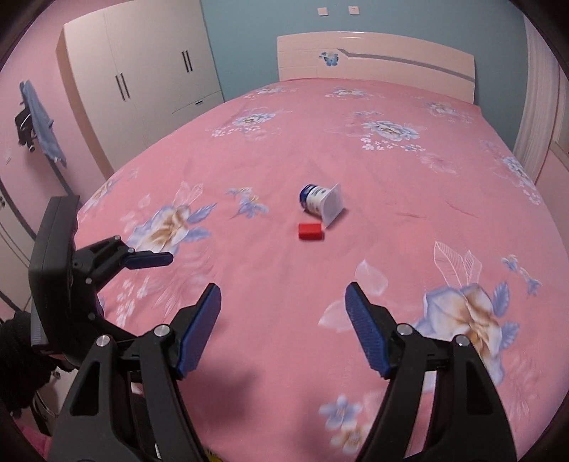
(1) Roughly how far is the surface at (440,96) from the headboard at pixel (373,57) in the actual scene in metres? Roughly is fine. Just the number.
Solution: 0.62
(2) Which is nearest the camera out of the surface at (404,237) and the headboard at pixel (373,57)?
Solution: surface at (404,237)
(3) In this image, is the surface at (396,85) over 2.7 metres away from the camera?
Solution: No.
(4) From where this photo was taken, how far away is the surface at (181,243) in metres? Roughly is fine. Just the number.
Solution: 0.40
